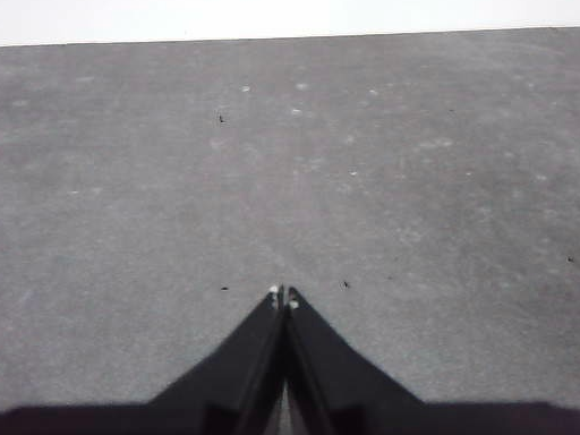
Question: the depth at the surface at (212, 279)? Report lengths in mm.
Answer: It's roughly 314 millimeters from the lens.

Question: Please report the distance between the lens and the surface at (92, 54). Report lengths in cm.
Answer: The surface at (92, 54) sits about 66.8 centimeters away.

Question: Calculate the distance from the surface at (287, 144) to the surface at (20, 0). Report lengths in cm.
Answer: Just about 45.6 centimeters.

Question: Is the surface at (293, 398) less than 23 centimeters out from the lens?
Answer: Yep

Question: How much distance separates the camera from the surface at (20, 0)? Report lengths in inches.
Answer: 26.1 inches from the camera.

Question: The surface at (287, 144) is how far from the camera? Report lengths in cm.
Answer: The depth is 46.4 centimeters.

